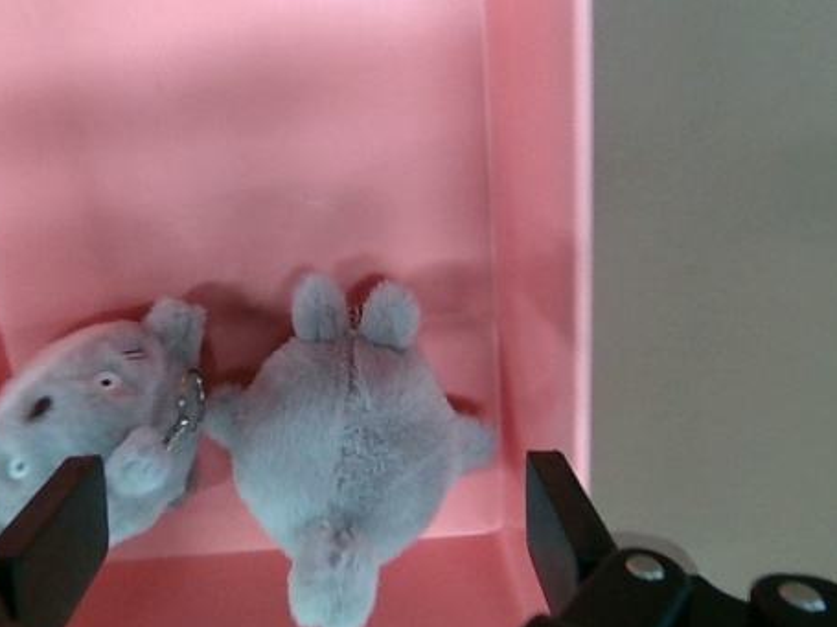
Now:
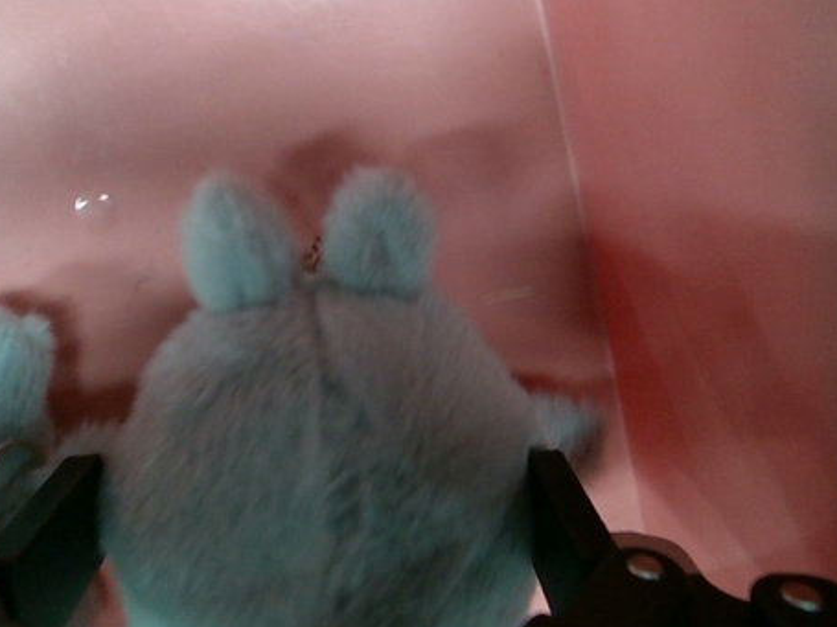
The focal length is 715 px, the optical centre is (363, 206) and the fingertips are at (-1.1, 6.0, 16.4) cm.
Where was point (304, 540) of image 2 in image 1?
[327, 453]
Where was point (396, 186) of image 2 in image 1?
[402, 296]
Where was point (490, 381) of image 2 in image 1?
[432, 401]
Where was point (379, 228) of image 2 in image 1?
[390, 315]
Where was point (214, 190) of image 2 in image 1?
[314, 282]
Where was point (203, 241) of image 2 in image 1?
[305, 306]
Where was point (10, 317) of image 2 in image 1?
[187, 305]
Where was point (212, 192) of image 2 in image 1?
[313, 283]
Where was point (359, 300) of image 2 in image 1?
[374, 348]
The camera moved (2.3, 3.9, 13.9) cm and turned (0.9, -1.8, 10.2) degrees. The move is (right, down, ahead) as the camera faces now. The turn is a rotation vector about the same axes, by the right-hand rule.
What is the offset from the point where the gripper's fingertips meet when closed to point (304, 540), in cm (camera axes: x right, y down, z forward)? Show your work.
Match in image 1: (327, 453)
Lens distortion: small
Without the rotation = (327, 453) rotated by (-0.9, 1.8, -10.2) degrees = (395, 466)
Parallax in x = 395 - 304 = 91 px
Pixels from centre = 395 - 363 = 32 px
Depth = (focal length · move right - pixels from centre · move ahead) / parallax = (715 · 2.3 - 32 · 13.9) / 91 = (1644.5 - 444.8) / 91 = 1199.7 / 91 = 13.2 cm
Right of the camera = (x - centre x) · depth / focal length = (304 - 363) · 13.2 / 715 = -1.1 cm
Down from the camera = (y - centre y) · depth / focal length = (540 - 206) · 13.2 / 715 = 6.2 cm
From the fingertips = (right, down, depth) - fingertips = (-1.1, 6.2, 13.2) - (-1.1, 6.0, 16.4) = (0.0, 0.2, -3.2) cm
Between the fingers? maybe
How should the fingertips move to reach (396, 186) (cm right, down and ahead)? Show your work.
Match in image 1: (402, 296)
Lens distortion: small
Without the rotation = (402, 296) rotated by (-0.9, 1.8, -10.2) degrees = (441, 297)
Parallax in y = 297 - 186 = 111 px
Pixels from centre = 297 - 206 = 91 px
Depth = (focal length · move down - pixels from centre · move ahead) / parallax = (715 · 3.9 - 91 · 13.9) / 111 = (2788.5 - 1264.9) / 111 = 1523.6 / 111 = 13.7 cm
Right of the camera = (x - centre x) · depth / focal length = (396 - 363) · 13.7 / 715 = 0.6 cm
Down from the camera = (y - centre y) · depth / focal length = (186 - 206) · 13.7 / 715 = -0.4 cm
From the fingertips = (right, down, depth) - fingertips = (0.6, -0.4, 13.7) - (-1.1, 6.0, 16.4) = (1.7, -6.4, -2.7) cm
Between the fingers? no
